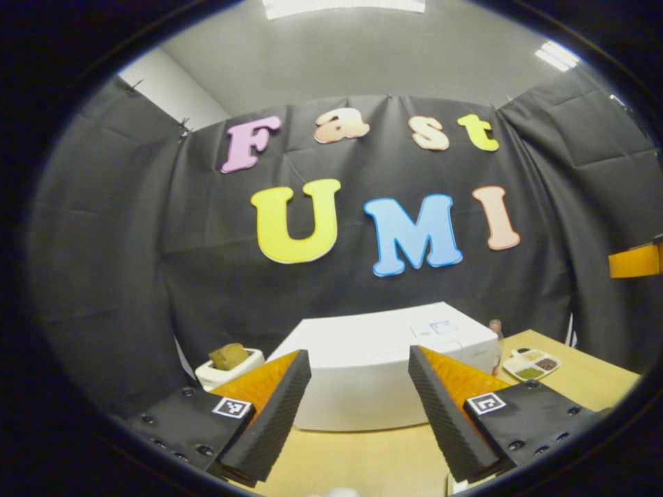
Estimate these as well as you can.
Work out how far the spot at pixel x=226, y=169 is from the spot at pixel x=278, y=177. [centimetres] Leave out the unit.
29.2
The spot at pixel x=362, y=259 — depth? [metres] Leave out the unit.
0.762
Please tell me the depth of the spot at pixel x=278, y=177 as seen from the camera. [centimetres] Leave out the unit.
85.5
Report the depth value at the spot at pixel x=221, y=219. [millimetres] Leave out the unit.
818
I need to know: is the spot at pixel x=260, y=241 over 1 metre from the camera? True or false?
False
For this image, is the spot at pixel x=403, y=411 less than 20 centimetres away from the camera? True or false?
False
